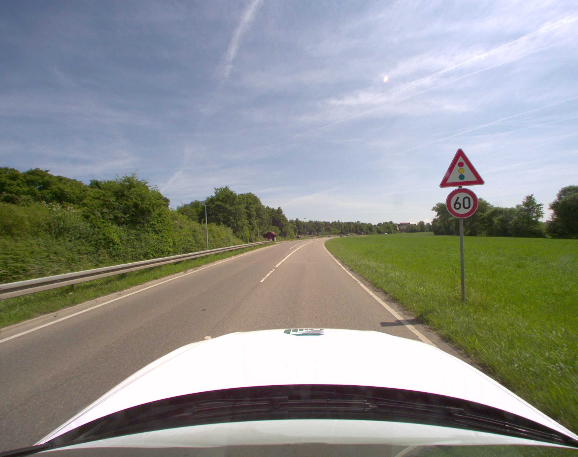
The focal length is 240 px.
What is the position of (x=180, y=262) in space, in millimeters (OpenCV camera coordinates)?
(-5486, 1720, 12644)

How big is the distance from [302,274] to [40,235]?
11.6 metres

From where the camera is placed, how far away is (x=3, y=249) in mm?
9381

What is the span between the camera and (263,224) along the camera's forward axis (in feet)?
252

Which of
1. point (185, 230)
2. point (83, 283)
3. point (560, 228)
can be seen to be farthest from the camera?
point (560, 228)

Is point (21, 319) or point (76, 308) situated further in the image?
point (76, 308)

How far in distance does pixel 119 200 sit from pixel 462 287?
1753 centimetres

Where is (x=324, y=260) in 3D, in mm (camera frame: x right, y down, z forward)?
(2332, 2030, 15647)

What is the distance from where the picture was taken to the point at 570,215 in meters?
57.4

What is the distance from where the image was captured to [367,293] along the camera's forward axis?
6281 millimetres

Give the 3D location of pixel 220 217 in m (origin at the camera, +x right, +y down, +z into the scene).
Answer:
(-10.97, -1.65, 40.41)

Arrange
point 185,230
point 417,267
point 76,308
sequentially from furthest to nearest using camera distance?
1. point 185,230
2. point 417,267
3. point 76,308

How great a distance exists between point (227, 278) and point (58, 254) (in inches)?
319

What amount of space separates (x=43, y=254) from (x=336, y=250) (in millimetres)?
19858

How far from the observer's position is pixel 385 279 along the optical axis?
7332 mm

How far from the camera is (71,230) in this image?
1238cm

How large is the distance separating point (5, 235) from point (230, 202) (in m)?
33.8

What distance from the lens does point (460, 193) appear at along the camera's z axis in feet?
15.6

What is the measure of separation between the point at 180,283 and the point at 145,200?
33.3ft

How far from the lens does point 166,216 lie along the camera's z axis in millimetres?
19916

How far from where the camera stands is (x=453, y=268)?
30.0 ft

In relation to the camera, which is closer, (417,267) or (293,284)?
(293,284)
